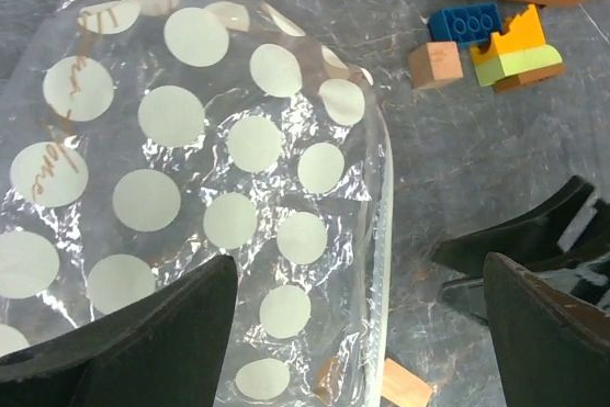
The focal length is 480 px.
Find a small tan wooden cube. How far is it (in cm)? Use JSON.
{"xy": [436, 68], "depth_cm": 36.8}
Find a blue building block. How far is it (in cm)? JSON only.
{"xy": [464, 24], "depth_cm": 39.5}
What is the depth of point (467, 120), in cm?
41.8
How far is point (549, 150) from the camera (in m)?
0.465
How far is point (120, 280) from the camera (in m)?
0.219
